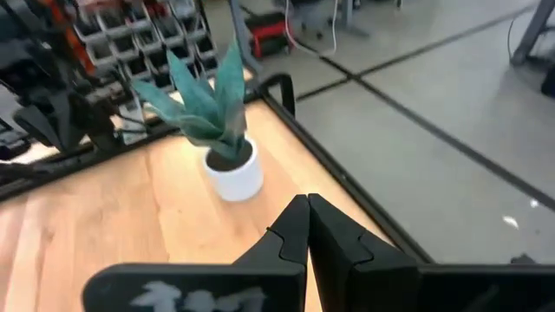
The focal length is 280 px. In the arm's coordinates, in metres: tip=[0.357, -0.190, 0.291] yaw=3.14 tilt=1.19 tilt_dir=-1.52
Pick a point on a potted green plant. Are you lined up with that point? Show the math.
Potted green plant: at (209, 118)
Going straight down, the gripper lands: below the picture
Error right in the picture ≈ -0.123 m
Error up in the picture ≈ 0.250 m
Picture right, in the arm's axes = (cos(yaw), sin(yaw)) = (cos(3.14), sin(3.14)) = (-1.000, 0.002)
Picture up, in the arm's axes = (-sin(yaw), cos(yaw)) = (-0.002, -1.000)
Move = error right × picture right + error up × picture up = -0.123 × (-1.000, 0.002) + 0.250 × (-0.002, -1.000) = (0.122, -0.250) m
Target = tip + move = (0.357, -0.190) + (0.122, -0.250) = (0.479, -0.440) m
Length of the move = √(0.122² + (-0.250)²) = 0.278 m
Lined up (within 0.02 m)? 0.278 ≥ 0.02, so no
